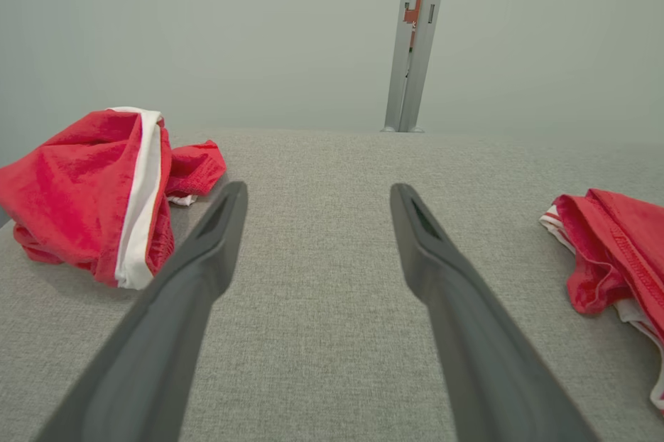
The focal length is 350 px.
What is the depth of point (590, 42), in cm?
69.1
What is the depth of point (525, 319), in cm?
21.7
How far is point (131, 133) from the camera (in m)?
0.261
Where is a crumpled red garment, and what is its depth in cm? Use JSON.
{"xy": [67, 187], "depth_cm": 24.9}
